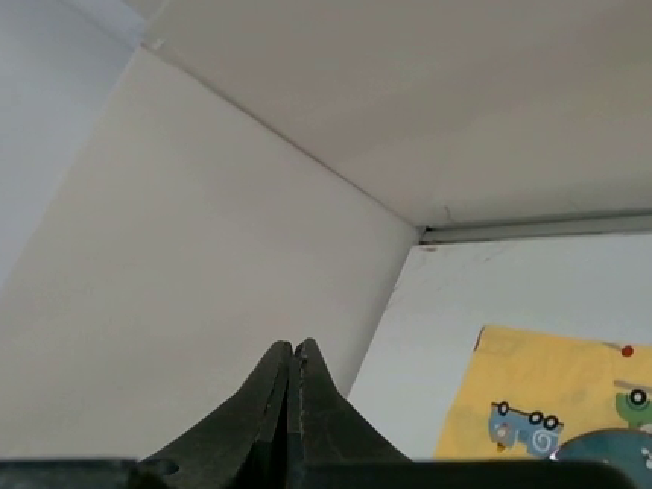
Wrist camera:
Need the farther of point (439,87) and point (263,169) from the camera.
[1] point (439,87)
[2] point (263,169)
[2]
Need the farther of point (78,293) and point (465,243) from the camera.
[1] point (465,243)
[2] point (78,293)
[1]
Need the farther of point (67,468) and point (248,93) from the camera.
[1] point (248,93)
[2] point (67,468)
[1]
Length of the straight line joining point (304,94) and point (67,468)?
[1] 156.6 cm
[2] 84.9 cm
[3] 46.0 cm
[2]
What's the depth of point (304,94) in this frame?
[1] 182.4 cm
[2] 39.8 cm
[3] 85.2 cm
[3]
